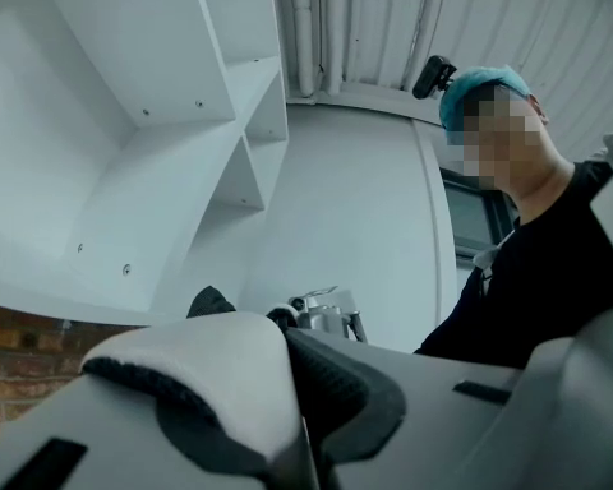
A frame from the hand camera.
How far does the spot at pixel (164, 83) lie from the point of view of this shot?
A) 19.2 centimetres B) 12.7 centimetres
A
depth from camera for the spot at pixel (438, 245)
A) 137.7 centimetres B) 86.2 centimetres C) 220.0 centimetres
B
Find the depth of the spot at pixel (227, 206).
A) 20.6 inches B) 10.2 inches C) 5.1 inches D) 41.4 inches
A
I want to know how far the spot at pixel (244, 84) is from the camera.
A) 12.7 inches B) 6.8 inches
A
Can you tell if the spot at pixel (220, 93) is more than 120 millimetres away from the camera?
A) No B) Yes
B
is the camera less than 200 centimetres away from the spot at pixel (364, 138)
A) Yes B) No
A
